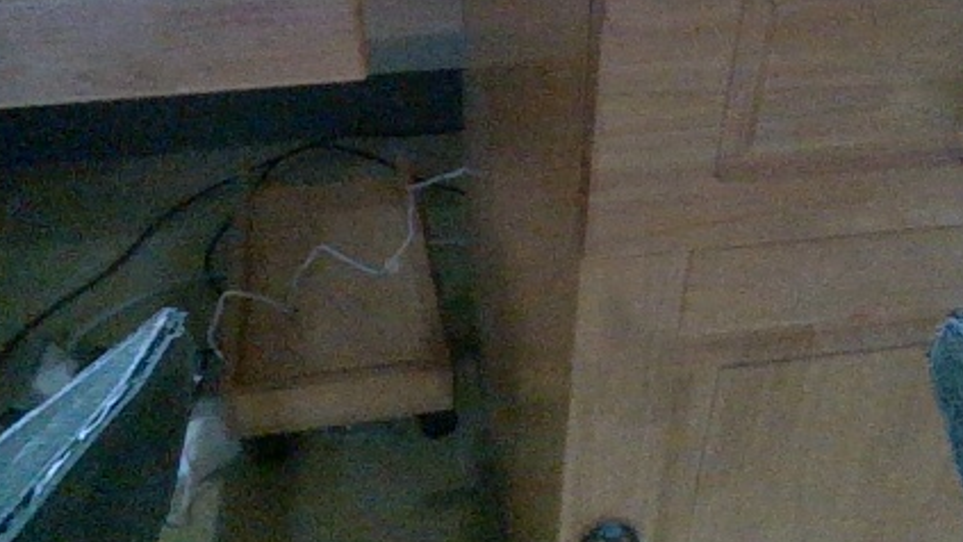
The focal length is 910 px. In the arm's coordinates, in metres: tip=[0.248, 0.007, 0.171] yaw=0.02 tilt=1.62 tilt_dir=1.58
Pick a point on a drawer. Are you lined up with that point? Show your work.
Drawer: pixel (802, 30)
Going straight down, the gripper lands at: (551, 379)
Offset right in the picture ≈ 0.132 m
Offset up in the picture ≈ 0.298 m
Picture right, in the arm's axes = (cos(yaw), sin(yaw)) = (cos(0.02), sin(0.02)) = (1.000, 0.020)
Picture up, in the arm's axes = (-sin(yaw), cos(yaw)) = (-0.020, 1.000)
Move = offset right × picture right + offset up × picture up = 0.132 × (1.000, 0.020) + 0.298 × (-0.020, 1.000) = (0.126, 0.301) m
New position = tip + move = (0.248, 0.007) + (0.126, 0.301) = (0.374, 0.308) m
Distance to move = √(0.126² + 0.301²) = 0.326 m
Lined up (within 0.02 m)? 0.326 ≥ 0.02, so no
